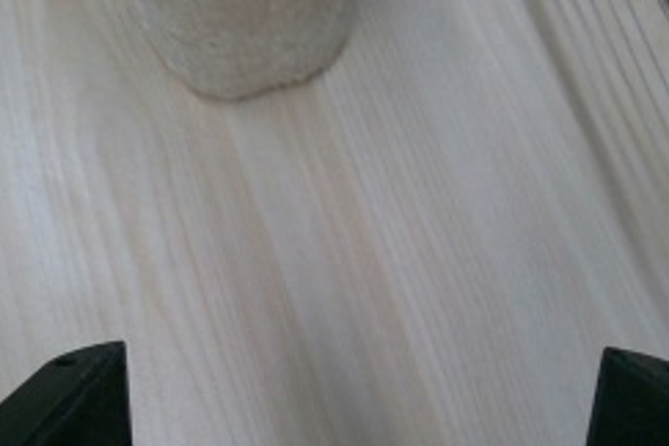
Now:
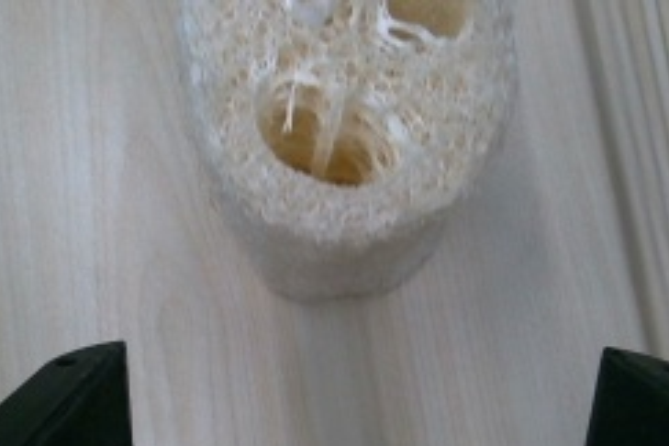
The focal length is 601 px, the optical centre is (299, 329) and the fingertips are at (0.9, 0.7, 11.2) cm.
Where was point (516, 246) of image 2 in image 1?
[426, 22]
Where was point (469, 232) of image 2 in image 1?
[380, 15]
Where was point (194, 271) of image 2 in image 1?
[125, 96]
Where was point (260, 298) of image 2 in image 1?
[192, 109]
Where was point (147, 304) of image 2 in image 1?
[85, 131]
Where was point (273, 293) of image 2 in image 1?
[204, 99]
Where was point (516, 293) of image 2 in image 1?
[434, 64]
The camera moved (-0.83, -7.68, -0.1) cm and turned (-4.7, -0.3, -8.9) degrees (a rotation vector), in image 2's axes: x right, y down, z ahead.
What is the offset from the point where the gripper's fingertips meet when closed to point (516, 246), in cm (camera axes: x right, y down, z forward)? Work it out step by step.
Same point in image 1: (426, 22)
Lens distortion: small
Corrected for the turn = (426, 22) rotated by (4.7, 0.3, 8.9) degrees = (487, -18)
Shift in y = -18 - 246 = -264 px
Pixels from centre = -18 - 329 = -347 px
Depth = (focal length * move down - pixels from centre * move ahead) / shift = (601 * (-7.68) - (-347) * (-0.1)) / (-264) = (-4615.68 - 34.7) / (-264) = -4650.38 / (-264) = 17.6 cm
Right of the camera = (x - centre x) * depth / focal length = (516 - 299) * 17.6 / 601 = 6.4 cm
Down from the camera = (y - centre y) * depth / focal length = (246 - 329) * 17.6 / 601 = -2.4 cm
Offset = (right, down, depth) - fingertips = (6.4, -2.4, 17.6) - (0.9, 0.7, 11.2) = (5.5, -3.1, 6.4) cm
Between the fingers? no
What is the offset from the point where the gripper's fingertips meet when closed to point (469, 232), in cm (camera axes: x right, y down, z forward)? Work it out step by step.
Same point in image 1: (380, 15)
Lens distortion: small
Corrected for the turn = (380, 15) rotated by (4.7, 0.3, 8.9) degrees = (441, -33)
Shift in y = -33 - 232 = -265 px
Pixels from centre = -33 - 329 = -362 px
Depth = (focal length * move down - pixels from centre * move ahead) / shift = (601 * (-7.68) - (-362) * (-0.1)) / (-265) = (-4615.68 - 36.2) / (-265) = -4651.88 / (-265) = 17.6 cm
Right of the camera = (x - centre x) * depth / focal length = (469 - 299) * 17.6 / 601 = 5.0 cm
Down from the camera = (y - centre y) * depth / focal length = (232 - 329) * 17.6 / 601 = -2.8 cm
Offset = (right, down, depth) - fingertips = (5.0, -2.8, 17.6) - (0.9, 0.7, 11.2) = (4.1, -3.5, 6.4) cm
Between the fingers? no
